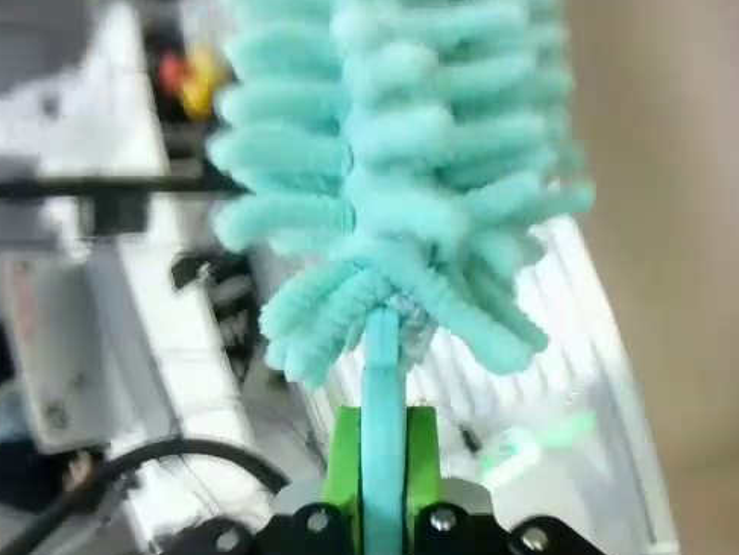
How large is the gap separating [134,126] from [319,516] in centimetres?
87.1

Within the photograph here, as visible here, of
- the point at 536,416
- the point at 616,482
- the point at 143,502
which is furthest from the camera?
the point at 143,502

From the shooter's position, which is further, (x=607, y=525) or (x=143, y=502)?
(x=143, y=502)

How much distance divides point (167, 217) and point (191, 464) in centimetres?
38.1

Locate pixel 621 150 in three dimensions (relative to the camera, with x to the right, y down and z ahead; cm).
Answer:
(15.0, -7.7, 29.8)

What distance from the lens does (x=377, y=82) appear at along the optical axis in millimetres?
97

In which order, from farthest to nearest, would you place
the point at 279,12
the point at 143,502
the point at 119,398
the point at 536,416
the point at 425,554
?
the point at 143,502
the point at 119,398
the point at 536,416
the point at 279,12
the point at 425,554

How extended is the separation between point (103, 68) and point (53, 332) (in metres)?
0.493

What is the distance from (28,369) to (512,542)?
87.6cm

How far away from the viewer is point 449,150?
0.098 metres

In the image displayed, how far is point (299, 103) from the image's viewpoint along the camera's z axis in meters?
0.106

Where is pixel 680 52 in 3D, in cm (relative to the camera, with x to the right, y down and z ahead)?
(17.9, -13.2, 26.4)

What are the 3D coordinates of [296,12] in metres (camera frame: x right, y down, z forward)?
(-0.016, -0.057, 0.109)

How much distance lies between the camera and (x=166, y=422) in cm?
80.7

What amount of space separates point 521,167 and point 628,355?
24.9cm

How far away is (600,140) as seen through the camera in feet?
1.008

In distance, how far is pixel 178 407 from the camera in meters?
0.782

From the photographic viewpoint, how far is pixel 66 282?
0.902 metres

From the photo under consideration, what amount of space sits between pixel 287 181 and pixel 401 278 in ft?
0.103

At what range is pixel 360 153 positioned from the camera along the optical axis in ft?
0.334

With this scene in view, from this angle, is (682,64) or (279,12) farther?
(682,64)

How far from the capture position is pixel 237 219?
4.37 inches

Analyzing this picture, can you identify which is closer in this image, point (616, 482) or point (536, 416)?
point (616, 482)
